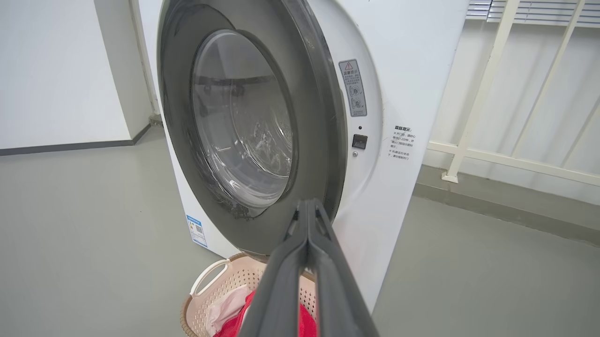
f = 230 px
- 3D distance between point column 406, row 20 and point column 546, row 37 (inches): 40
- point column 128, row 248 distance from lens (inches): 29
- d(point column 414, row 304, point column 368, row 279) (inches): 10
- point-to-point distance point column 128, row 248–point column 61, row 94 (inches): 53
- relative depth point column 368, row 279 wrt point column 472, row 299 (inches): -6
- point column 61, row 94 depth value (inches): 55
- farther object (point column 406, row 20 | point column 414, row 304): point column 414, row 304
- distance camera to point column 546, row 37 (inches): 31
